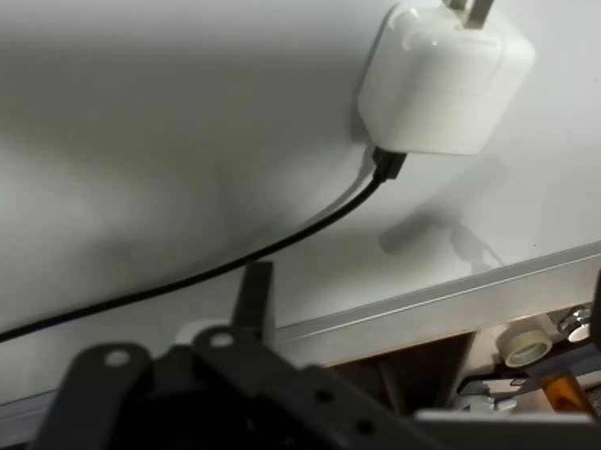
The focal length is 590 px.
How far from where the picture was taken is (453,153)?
8.05 inches

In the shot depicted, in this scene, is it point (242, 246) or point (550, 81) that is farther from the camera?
point (242, 246)

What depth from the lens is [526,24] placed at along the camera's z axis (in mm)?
206

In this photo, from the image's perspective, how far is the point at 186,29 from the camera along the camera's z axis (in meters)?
0.180

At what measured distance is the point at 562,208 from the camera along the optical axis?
0.296 meters

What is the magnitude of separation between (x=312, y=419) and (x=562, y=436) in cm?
4.0

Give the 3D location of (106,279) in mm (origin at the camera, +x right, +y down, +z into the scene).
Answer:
(-82, 23, 255)

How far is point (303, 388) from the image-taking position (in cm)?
9.2

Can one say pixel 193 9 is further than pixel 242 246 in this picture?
No

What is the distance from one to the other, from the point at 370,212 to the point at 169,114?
103 mm

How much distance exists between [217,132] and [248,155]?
1.6cm

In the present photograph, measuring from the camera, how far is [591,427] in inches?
3.68

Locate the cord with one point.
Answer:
(178, 284)

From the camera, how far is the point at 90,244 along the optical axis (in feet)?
0.779

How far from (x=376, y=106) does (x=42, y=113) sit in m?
0.107

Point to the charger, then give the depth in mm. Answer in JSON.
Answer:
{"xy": [446, 85], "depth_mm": 181}

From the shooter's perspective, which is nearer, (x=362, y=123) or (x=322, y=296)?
(x=362, y=123)

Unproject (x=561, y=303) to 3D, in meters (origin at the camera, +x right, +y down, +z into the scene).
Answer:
(0.175, 0.053, 0.386)

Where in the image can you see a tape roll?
[525, 347]

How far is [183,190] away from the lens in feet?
0.746
